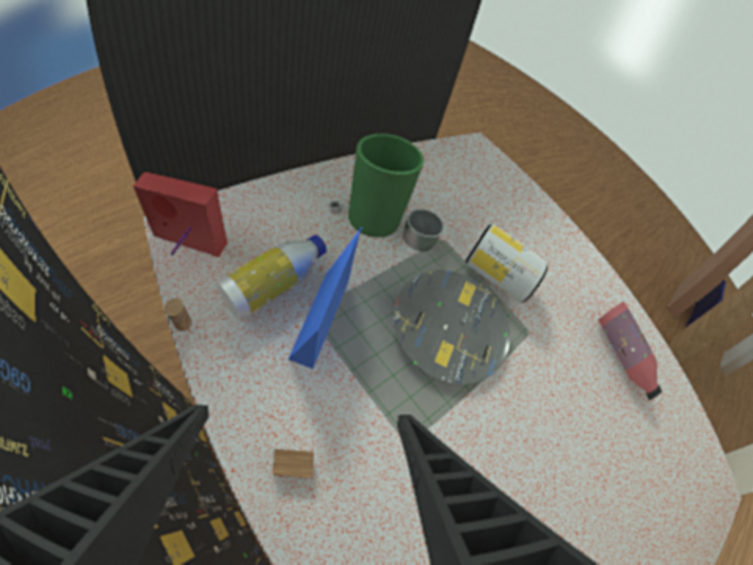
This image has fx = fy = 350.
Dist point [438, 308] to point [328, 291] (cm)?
Approx. 17.5cm

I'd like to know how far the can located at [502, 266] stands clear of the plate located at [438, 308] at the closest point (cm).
Approx. 1.3cm

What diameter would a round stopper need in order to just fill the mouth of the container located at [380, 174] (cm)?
Approx. 8.3cm

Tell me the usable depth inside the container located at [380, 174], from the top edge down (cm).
Approx. 12.2cm

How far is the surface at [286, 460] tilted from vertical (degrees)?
Approx. 90°

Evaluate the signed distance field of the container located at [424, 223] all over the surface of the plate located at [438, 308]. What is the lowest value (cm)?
Approx. 4.2cm

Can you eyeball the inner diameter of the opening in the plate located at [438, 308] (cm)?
Approx. 16.8cm

